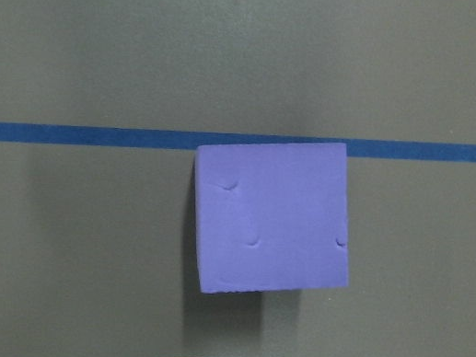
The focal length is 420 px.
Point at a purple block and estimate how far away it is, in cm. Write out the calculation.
Pixel: (272, 200)
Edges: (196, 219), (346, 216)
Size in pixels = √((346 − 196)² + (219 − 216)²) = 150 px
Real size ≈ 6.1 cm
Distance = focal length × real size / size in pixels = 420 × 6.1 / 150 = 17.1 cm
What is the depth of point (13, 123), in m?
0.223
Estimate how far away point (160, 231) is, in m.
0.229
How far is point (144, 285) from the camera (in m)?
0.230
